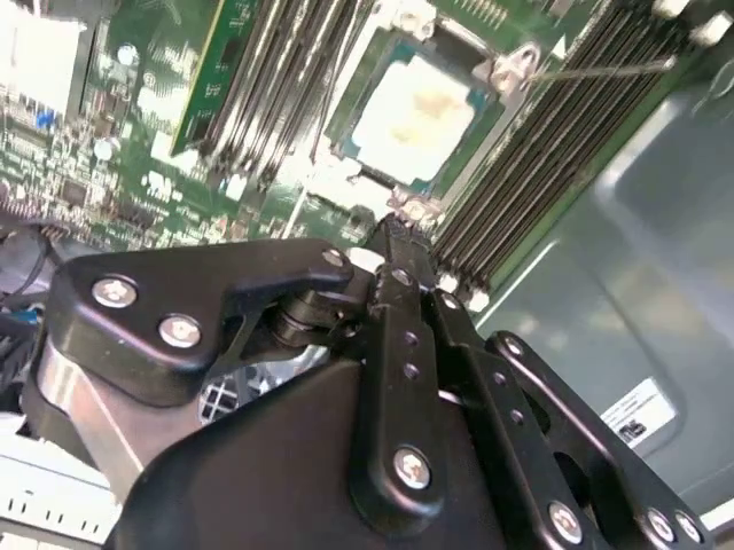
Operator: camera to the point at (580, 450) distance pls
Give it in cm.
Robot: 9.7
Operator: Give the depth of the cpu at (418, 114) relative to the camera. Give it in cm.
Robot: 19.6
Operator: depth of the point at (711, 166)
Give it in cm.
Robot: 16.7
